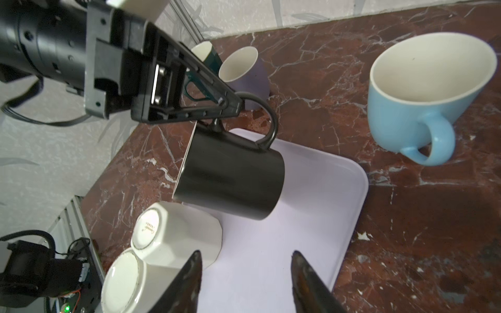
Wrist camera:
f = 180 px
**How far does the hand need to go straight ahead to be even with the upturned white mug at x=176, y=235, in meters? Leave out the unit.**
0.090

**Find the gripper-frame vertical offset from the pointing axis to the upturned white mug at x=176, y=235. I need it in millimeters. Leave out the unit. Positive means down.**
88

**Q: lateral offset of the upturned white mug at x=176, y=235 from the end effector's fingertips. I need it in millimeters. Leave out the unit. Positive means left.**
85

